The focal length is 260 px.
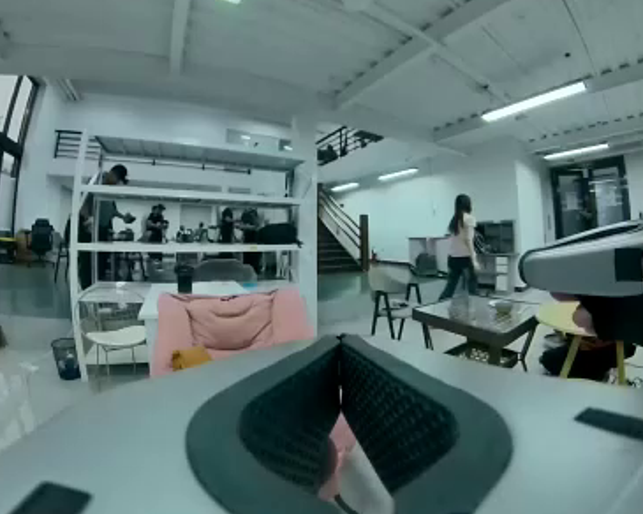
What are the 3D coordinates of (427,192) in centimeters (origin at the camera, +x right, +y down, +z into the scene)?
(228.7, -134.2, 533.5)

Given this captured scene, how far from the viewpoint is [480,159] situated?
171.53 inches

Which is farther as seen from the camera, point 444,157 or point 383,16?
point 444,157

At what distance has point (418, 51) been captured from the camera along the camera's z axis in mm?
1835

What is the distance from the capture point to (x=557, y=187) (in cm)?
463.6

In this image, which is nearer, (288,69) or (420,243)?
(288,69)

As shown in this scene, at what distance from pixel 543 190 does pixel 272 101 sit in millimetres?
5821

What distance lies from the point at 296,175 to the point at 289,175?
0.337 ft

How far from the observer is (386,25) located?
5.568 feet

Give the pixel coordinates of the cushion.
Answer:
[192, 359]

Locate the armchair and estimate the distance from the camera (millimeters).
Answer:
[233,321], 1180 millimeters

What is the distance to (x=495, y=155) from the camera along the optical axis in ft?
13.49

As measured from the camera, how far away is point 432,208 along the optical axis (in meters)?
5.29

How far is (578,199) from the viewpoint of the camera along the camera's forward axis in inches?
170.05

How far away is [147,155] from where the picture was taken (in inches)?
89.35

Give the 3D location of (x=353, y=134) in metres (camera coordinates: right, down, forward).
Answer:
(0.683, -2.678, 5.372)

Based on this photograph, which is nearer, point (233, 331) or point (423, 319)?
point (233, 331)

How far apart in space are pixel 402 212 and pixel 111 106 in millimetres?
7426

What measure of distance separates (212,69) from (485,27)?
282.8 cm
